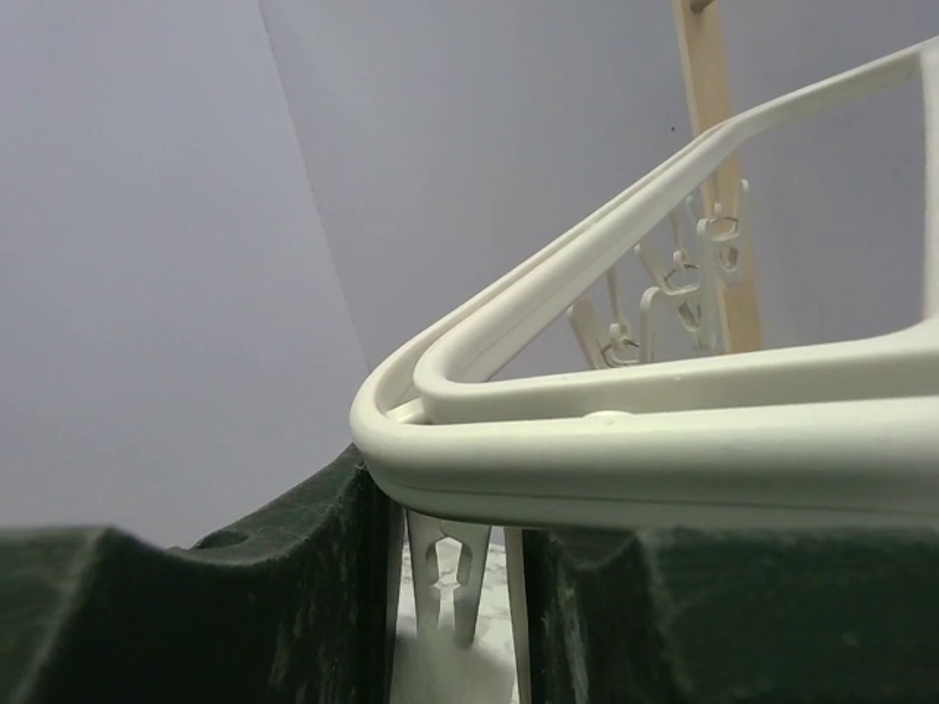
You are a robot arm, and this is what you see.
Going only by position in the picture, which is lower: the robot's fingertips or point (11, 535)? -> point (11, 535)
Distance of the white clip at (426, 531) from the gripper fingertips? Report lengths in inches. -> approx 1.6 in
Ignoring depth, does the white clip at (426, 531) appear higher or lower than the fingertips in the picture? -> lower
